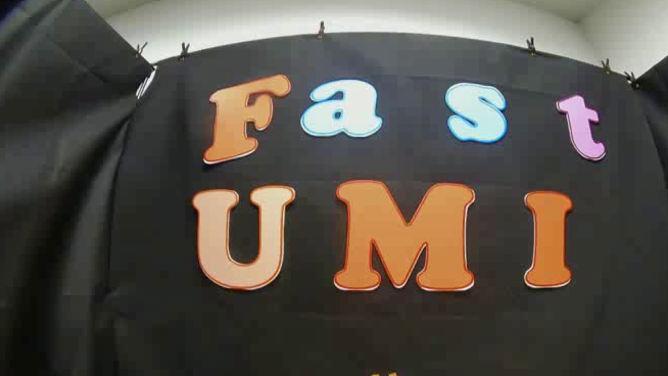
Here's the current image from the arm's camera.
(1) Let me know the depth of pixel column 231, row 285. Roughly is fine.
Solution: 72 cm
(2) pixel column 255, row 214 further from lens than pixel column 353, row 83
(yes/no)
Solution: No
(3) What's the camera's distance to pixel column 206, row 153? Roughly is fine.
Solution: 84 cm
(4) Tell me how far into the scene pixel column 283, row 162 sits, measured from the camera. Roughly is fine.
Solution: 82 cm
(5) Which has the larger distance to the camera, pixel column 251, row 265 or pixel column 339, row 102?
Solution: Pixel column 339, row 102
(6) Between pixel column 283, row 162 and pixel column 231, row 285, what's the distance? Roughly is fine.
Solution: 35 cm
